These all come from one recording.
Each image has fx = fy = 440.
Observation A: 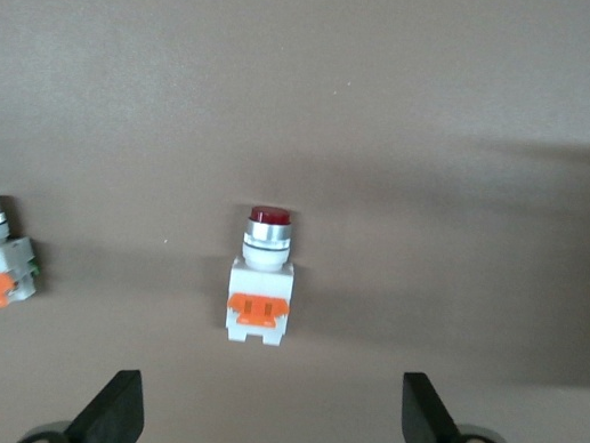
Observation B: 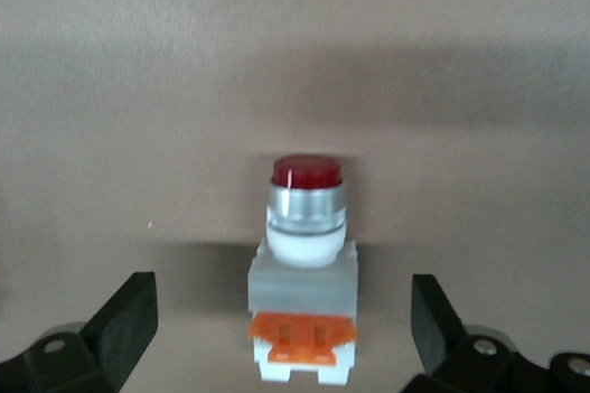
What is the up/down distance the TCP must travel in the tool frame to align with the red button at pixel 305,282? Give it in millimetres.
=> up: 14 mm
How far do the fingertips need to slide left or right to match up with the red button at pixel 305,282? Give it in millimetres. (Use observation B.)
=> right: 8 mm
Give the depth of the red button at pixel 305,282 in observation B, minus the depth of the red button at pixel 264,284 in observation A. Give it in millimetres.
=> -114 mm
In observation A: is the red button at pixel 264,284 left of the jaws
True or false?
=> true
